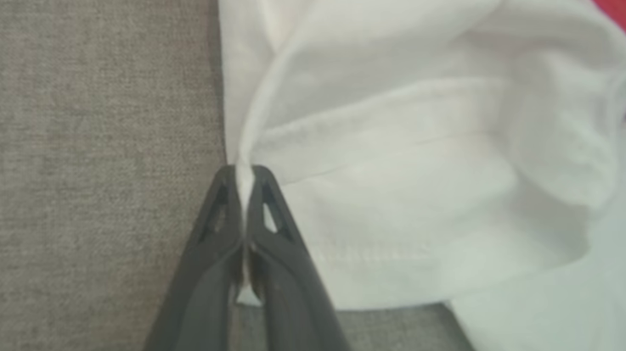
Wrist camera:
[request] Depth check: which is nearer the camera, the spot at pixel (377, 10) or the spot at pixel (484, 65)?
[reply] the spot at pixel (377, 10)
[request] From the camera's point of view, is the spot at pixel (508, 121) or the spot at pixel (409, 30) farther away?
[reply] the spot at pixel (508, 121)
[request] What's the distance from my viewpoint to the spot at pixel (165, 2)? (Unit: cm)
[reply] around 12.3 cm
[request] Give the depth of the spot at pixel (343, 236) relative to the camera. (Unit: cm)
[reply] around 11.4 cm
